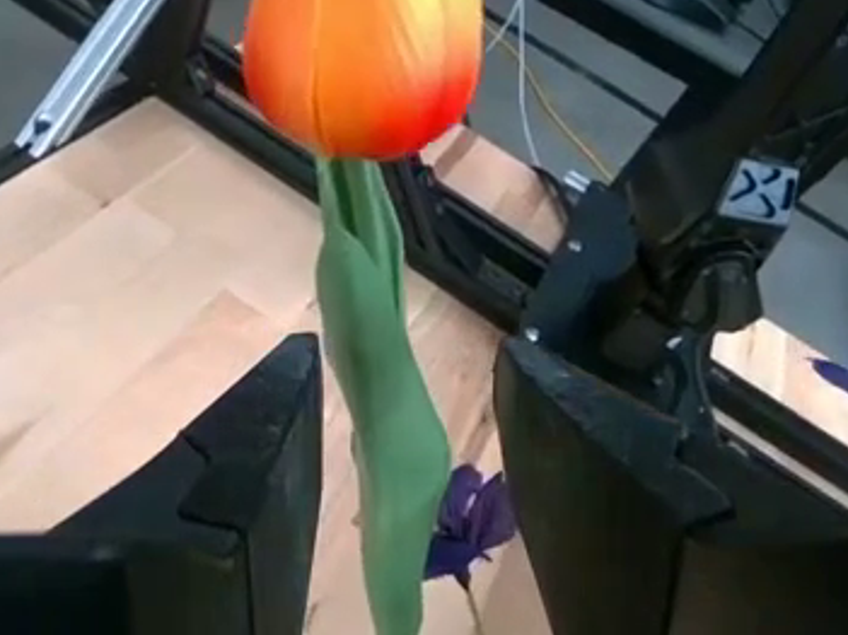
**Question:** what move, relative to the hand itself, reaches the orange artificial tulip
Round it.
**Answer:** 1 cm to the left, 5 cm up, 0 cm forward

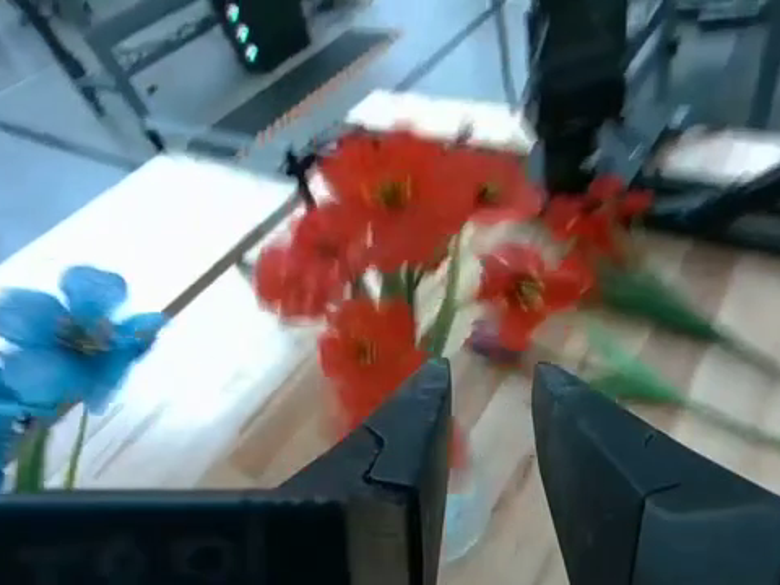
**Question:** what move, relative to the hand itself, reaches the bloom at pixel 77,350
Round it.
**Answer:** 10 cm to the left, 0 cm up, 1 cm forward

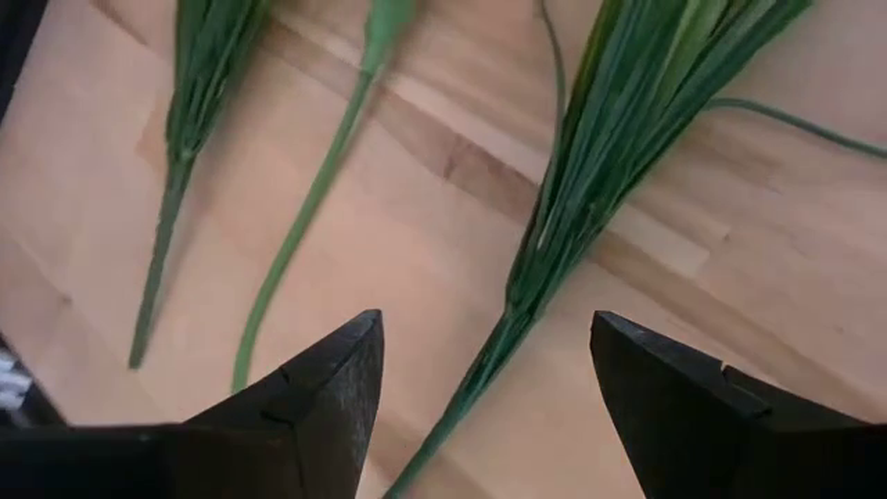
**Question:** what move, relative to the hand itself, reaches the stem at pixel 330,165
Round it.
**Answer:** 6 cm to the left, 3 cm up, 8 cm forward

